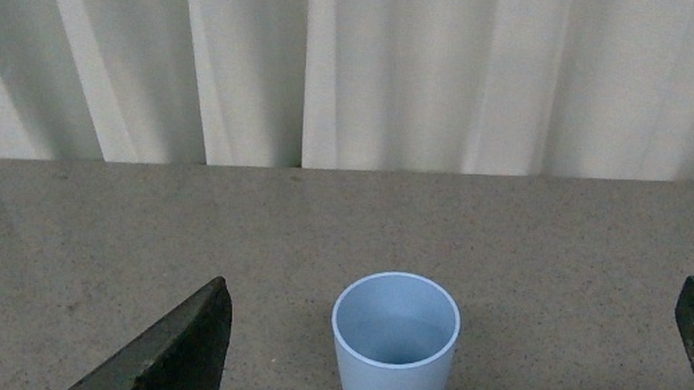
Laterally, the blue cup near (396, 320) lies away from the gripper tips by 1.0 cm to the left.
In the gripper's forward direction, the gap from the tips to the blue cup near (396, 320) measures 19.9 cm.
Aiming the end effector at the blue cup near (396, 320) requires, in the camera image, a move down.
